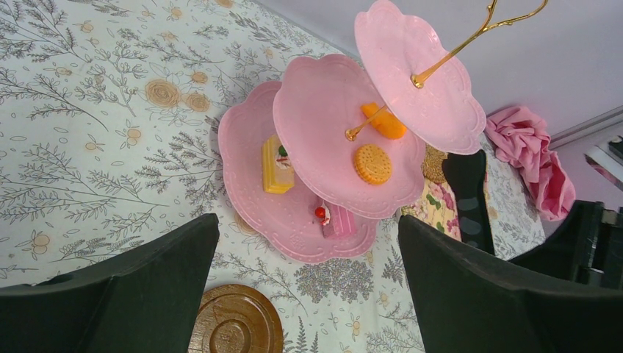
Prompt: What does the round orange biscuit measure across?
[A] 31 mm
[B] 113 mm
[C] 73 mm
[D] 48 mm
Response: [D] 48 mm

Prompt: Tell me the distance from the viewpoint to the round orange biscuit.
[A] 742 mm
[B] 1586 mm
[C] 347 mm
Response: [C] 347 mm

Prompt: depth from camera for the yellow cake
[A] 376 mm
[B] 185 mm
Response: [A] 376 mm

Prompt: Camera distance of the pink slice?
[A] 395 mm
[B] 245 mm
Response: [A] 395 mm

